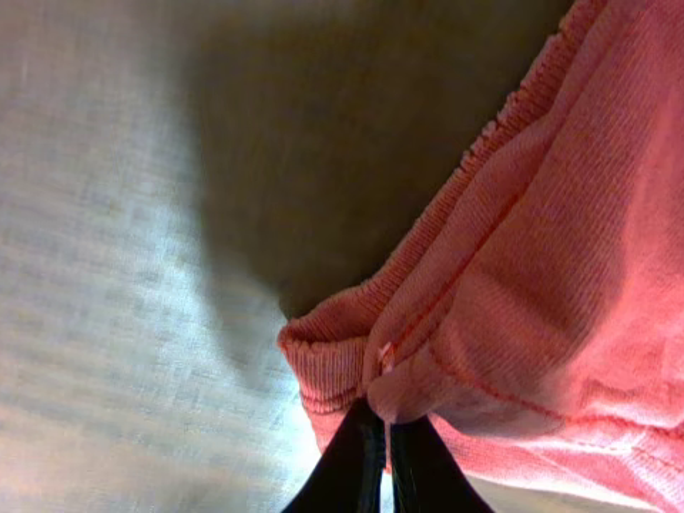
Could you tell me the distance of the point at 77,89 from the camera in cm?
7.8

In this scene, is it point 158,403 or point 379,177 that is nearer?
point 379,177

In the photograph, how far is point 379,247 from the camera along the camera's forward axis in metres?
0.089

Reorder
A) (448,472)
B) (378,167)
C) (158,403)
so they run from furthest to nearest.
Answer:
(158,403), (378,167), (448,472)

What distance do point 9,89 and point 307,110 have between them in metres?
0.047

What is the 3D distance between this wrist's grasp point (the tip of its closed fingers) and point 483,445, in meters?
0.030

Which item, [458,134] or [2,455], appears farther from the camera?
[2,455]

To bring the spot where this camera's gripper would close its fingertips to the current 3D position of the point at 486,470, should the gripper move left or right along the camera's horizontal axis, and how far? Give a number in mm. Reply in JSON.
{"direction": "right", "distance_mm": 27}

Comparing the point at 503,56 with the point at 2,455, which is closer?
the point at 503,56

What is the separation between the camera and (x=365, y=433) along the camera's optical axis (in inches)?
2.96

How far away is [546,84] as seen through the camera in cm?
7.5

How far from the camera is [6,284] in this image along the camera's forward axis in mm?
93

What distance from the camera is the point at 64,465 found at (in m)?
0.114

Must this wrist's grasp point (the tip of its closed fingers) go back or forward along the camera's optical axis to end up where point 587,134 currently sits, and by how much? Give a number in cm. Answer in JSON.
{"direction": "back", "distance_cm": 2.1}

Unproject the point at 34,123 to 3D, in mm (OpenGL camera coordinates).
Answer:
(-50, 22, -80)

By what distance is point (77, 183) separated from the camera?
0.277ft

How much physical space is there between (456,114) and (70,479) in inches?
4.75

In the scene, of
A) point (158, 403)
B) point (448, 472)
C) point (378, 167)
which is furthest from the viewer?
point (158, 403)

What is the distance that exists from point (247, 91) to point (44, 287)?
5.5 centimetres

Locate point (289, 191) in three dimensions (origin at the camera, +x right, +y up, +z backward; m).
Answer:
(-0.009, 0.012, -0.084)

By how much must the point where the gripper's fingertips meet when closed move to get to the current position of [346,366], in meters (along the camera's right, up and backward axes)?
(-0.007, 0.011, -0.001)

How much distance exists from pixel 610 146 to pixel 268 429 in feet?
0.303

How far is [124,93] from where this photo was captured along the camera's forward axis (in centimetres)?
7.8

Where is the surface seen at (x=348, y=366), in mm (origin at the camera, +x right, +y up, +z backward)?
(2, -23, -96)

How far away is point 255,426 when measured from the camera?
0.356ft

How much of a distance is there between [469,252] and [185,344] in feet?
0.199

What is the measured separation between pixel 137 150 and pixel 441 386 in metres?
0.070
